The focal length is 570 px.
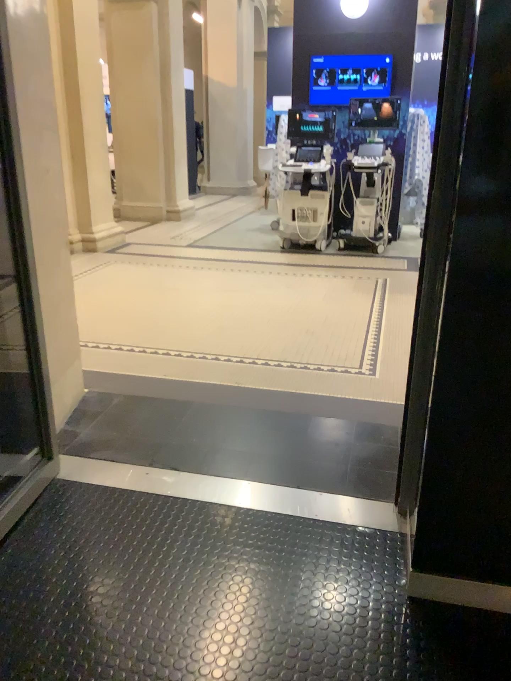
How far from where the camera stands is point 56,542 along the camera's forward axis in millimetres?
1921

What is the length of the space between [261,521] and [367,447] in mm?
698

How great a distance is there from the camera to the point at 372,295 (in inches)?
188

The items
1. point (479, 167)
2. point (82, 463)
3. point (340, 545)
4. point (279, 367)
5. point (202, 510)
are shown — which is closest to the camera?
point (479, 167)

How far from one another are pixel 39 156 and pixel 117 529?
1552 mm

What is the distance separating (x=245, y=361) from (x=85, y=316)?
1.51 meters

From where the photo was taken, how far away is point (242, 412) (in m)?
2.83

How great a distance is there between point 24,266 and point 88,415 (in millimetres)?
930

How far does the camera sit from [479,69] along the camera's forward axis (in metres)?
1.23

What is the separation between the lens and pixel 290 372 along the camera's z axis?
327 cm

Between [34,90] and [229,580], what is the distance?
6.65ft

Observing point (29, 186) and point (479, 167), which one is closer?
point (479, 167)

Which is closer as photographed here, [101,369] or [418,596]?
[418,596]

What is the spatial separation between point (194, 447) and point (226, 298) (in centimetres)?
237

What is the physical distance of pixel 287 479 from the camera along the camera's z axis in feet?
7.42

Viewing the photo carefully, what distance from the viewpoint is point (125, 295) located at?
4801mm

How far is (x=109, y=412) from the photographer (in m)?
2.80

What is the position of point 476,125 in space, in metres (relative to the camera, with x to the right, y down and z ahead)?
(0.50, -0.46, 1.27)

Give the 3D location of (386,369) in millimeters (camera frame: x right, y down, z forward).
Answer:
(759, 212, 3289)

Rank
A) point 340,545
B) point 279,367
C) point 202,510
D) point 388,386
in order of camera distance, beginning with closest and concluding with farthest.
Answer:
point 340,545 → point 202,510 → point 388,386 → point 279,367

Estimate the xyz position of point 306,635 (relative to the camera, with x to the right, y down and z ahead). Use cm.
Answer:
(14, 84, 158)

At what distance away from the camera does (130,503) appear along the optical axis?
2.11m

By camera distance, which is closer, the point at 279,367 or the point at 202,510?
the point at 202,510
